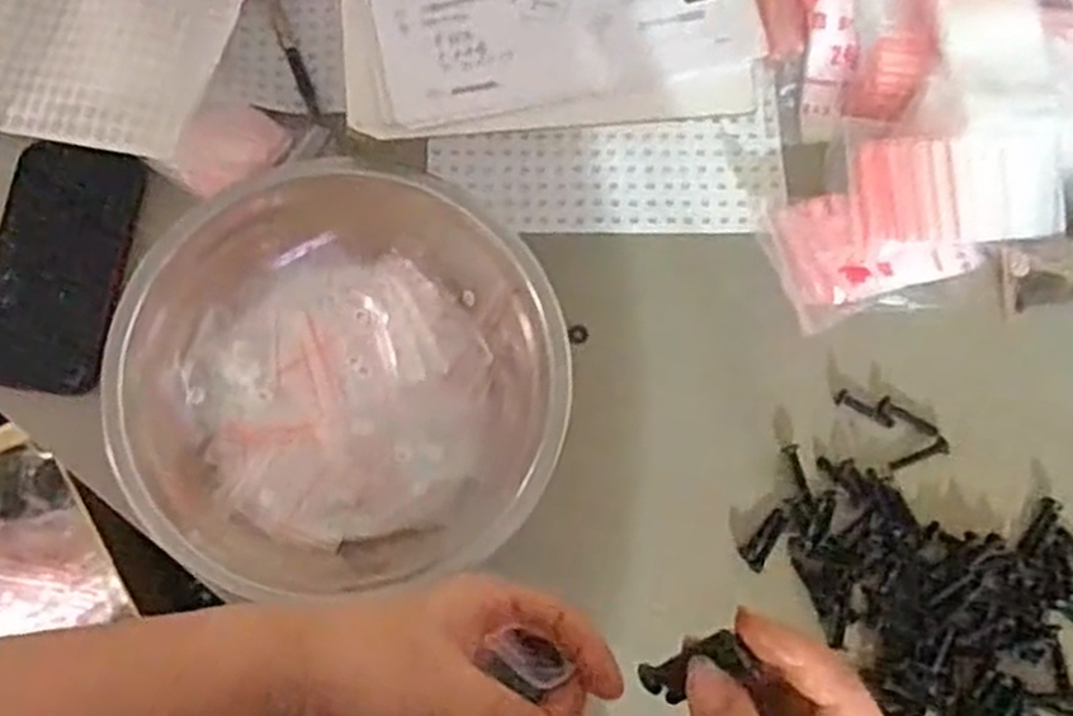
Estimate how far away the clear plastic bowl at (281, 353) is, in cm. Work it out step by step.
Opposite edges: (100, 379), (571, 379)
Physical size ~ 27.7 cm
Apparent size = 571 - 100 = 471 px
Focal length ~ 950 px
Distance from the camera = focal length * physical size / apparent size = 950 * 27.7 / 471 = 55.9 cm
